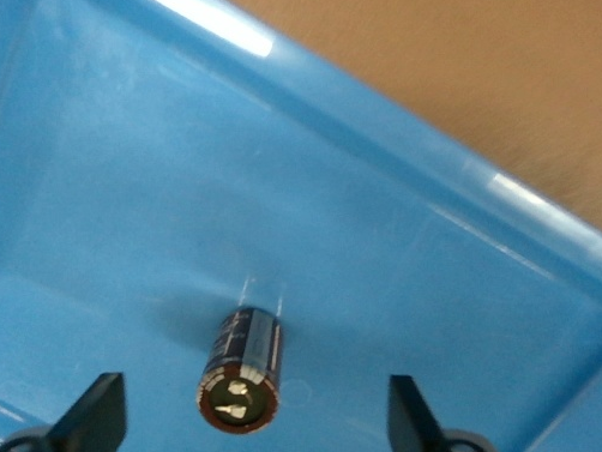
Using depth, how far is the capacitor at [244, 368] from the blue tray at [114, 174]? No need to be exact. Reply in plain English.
The segment joining the capacitor at [244, 368] and the blue tray at [114, 174] has a length of 10 cm.
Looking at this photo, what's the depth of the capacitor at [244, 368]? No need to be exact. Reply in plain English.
Measured from the camera, the capacitor at [244, 368] is 17 cm away.
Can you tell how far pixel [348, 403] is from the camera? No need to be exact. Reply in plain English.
The distance between the lens and pixel [348, 403] is 22 cm.
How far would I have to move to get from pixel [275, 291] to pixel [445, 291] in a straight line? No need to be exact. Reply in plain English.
In the real scene, pixel [275, 291] and pixel [445, 291] are separated by 7 cm, point to point.
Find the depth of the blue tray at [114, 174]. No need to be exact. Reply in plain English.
The estimated depth of the blue tray at [114, 174] from the camera is 19 cm.
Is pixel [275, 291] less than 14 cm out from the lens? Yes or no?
No.
